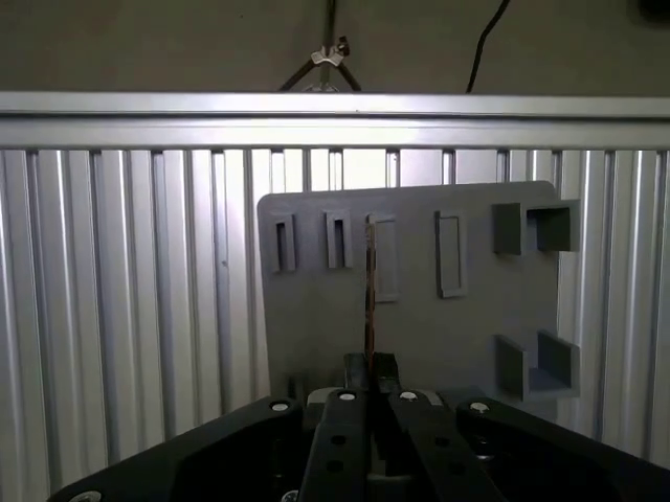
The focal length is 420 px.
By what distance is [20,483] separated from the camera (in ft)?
0.94

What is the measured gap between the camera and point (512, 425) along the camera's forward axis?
105 mm

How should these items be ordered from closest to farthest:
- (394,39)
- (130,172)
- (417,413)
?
(417,413), (130,172), (394,39)

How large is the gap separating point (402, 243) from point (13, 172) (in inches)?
10.24

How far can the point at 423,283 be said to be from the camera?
0.28 m

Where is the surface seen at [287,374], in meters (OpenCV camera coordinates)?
(-0.033, 0.081, 0.283)

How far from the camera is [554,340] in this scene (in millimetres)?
277

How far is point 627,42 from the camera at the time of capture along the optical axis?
1.08 meters

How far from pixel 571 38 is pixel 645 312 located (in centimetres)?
103.2

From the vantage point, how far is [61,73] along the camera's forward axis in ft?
3.11

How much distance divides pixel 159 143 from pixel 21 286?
134 millimetres

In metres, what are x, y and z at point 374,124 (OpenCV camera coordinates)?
(0.026, -0.089, 0.281)

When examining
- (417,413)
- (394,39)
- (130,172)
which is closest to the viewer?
(417,413)

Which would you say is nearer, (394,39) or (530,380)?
(530,380)

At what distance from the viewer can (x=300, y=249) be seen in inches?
10.83

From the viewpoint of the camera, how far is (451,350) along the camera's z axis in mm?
289

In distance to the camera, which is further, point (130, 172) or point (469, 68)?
point (469, 68)

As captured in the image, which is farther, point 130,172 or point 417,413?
point 130,172

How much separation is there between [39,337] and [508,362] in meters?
0.32

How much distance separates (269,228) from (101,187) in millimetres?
120

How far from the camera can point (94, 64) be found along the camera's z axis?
95.0 centimetres

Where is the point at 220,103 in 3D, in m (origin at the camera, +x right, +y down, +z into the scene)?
(-0.076, -0.100, 0.270)

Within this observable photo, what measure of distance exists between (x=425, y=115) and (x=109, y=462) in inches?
12.90
